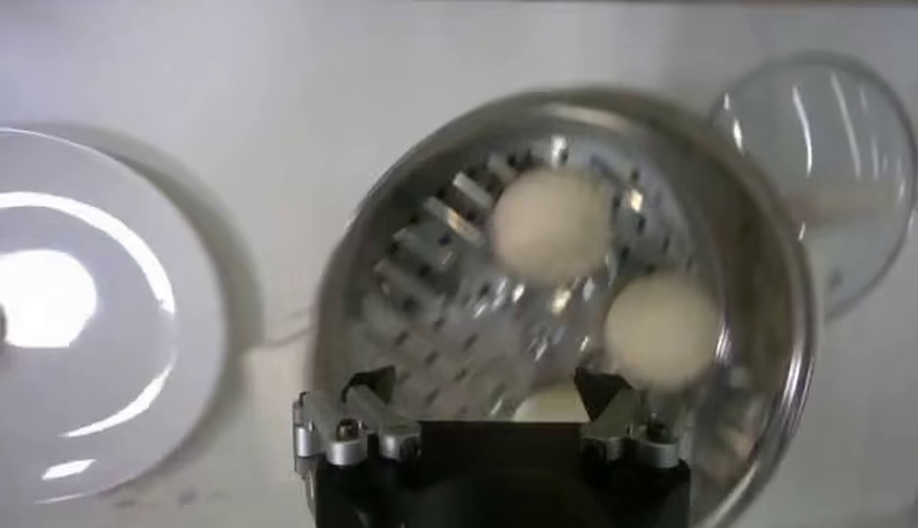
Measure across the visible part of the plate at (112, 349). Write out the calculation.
Actual size ≈ 29.1 cm
Opposite edges: (113, 159), (113, 487)
Apparent size = 487 - 159 = 328 px
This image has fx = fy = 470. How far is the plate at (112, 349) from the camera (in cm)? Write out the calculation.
Depth = focal length * actual size / apparent size = 470 * 29.1 / 328 = 41.7 cm
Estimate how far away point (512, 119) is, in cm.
26.4
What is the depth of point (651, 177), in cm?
32.5
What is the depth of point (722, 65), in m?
0.478
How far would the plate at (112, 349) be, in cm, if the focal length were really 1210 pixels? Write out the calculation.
Depth = focal length * actual size / apparent size = 1210 * 29.1 / 328 = 107.4 cm
